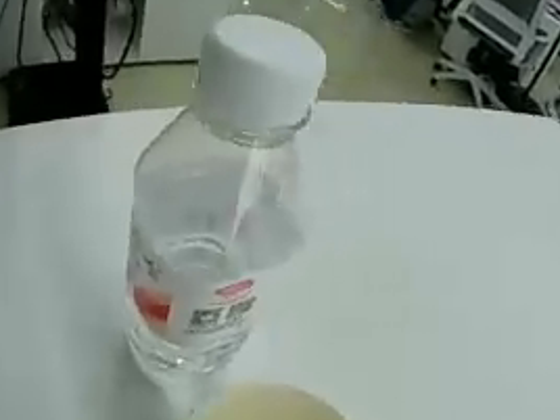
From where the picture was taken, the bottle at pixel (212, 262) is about 13 cm away.
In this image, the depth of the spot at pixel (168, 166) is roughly 13 cm.
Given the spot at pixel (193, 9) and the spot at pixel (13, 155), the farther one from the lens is the spot at pixel (193, 9).
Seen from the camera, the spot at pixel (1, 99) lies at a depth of 139 cm.
